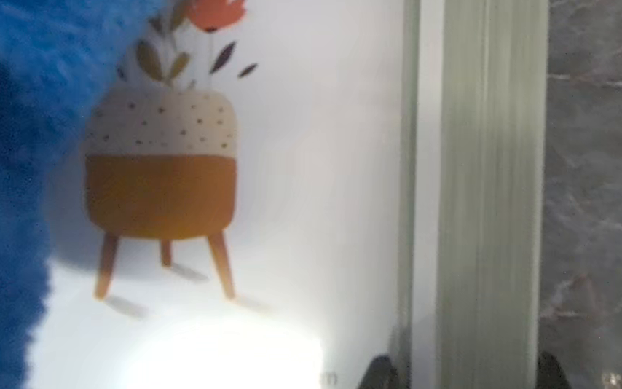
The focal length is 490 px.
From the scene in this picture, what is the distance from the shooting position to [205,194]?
11.2 centimetres

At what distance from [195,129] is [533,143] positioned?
2.68 inches

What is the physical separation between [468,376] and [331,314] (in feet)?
0.109

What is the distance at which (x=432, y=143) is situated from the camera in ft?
0.269

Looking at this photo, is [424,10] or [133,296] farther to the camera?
[133,296]

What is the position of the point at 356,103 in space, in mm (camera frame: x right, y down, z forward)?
(9, -17, 99)

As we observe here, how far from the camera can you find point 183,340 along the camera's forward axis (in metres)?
0.119

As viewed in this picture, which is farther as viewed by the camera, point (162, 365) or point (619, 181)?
point (162, 365)

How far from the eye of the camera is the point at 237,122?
10.7 centimetres

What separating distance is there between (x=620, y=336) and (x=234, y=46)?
9.9 centimetres

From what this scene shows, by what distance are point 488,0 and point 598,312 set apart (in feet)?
0.217

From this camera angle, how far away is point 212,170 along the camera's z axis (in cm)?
11.0

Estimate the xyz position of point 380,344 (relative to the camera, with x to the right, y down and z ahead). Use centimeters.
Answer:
(1.5, 2.8, 10.6)

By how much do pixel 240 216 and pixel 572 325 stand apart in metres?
0.073

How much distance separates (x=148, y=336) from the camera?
0.397ft

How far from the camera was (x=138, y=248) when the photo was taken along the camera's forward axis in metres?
0.118

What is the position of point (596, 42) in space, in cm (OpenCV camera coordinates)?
(5.8, -2.8, 8.7)

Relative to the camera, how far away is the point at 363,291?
0.105 metres

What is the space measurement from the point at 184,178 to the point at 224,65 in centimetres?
2.3

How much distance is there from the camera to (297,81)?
10.2 cm

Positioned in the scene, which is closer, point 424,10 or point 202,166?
point 424,10
